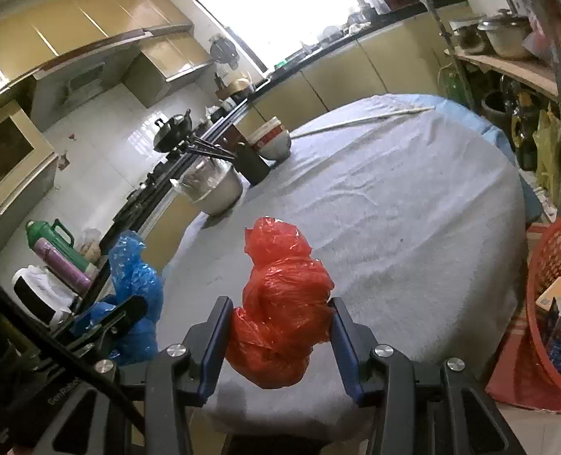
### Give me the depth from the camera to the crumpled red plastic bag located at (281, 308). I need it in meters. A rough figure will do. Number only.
0.10

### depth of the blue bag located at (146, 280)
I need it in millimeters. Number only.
191

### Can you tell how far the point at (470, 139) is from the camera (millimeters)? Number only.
284

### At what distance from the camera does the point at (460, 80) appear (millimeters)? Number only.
1026

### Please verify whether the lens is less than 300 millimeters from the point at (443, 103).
no

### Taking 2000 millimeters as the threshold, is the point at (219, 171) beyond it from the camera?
no

